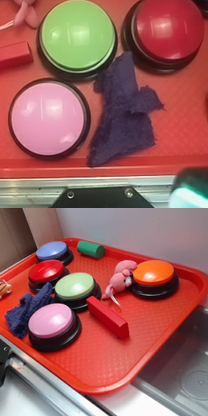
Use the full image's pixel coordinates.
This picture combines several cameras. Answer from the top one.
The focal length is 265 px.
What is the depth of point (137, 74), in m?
0.29
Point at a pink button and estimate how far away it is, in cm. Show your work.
Location: (49, 117)
Endpoints: (8, 118), (89, 118)
Apparent span = 89 - 8 = 81 px
Physical span ≈ 8.1 cm
Distance = focal length · physical span / apparent span = 265 · 8.1 / 81 = 26.5 cm
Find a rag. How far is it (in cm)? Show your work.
Location: (126, 112)
Endpoints: (123, 156), (133, 57)
Apparent span = √((133 - 123)² + (156 - 57)²) = 100 px
Physical span ≈ 10.2 cm
Distance = focal length · physical span / apparent span = 265 · 10.2 / 100 = 27.0 cm
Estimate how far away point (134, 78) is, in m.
0.27
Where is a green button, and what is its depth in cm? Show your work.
Location: (78, 36)
Endpoints: (48, 11), (104, 67)
Apparent span = √((104 - 48)² + (67 - 11)²) = 79 px
Physical span ≈ 7.8 cm
Distance = focal length · physical span / apparent span = 265 · 7.8 / 79 = 26.2 cm
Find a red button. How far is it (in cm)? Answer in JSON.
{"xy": [168, 28], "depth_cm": 26.2}
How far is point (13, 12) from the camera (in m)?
0.29
